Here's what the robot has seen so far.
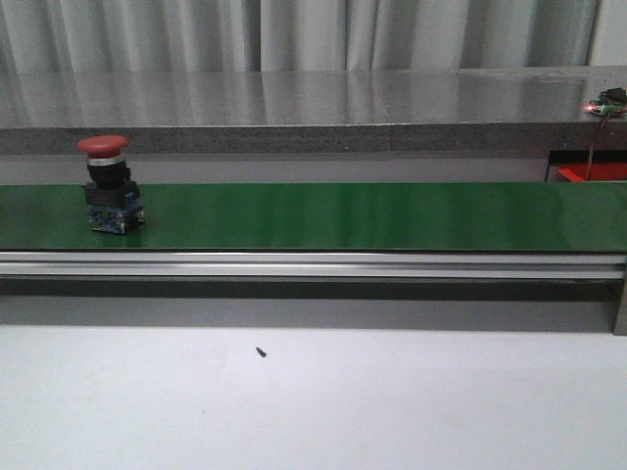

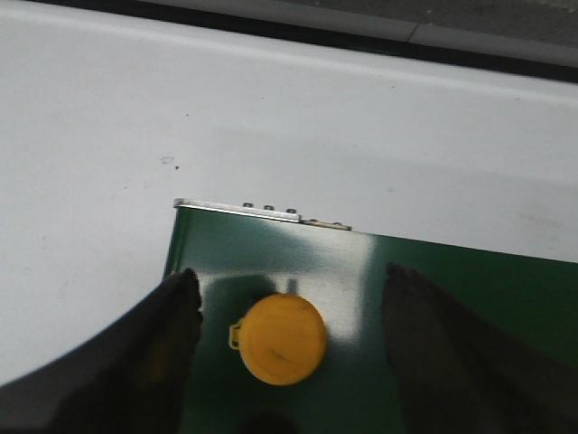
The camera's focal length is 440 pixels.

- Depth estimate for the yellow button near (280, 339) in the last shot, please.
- 20.2 centimetres
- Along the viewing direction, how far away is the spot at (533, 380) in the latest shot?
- 6.8 centimetres
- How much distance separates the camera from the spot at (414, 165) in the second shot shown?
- 36.7 centimetres
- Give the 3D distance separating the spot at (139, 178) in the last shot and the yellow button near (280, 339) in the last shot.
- 19.9 centimetres
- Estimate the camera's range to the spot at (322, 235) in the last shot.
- 27.9 centimetres
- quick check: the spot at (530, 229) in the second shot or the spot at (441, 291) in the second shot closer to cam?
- the spot at (441, 291) in the second shot
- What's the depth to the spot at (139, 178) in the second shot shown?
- 34.6 centimetres
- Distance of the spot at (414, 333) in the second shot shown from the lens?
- 9.8 centimetres
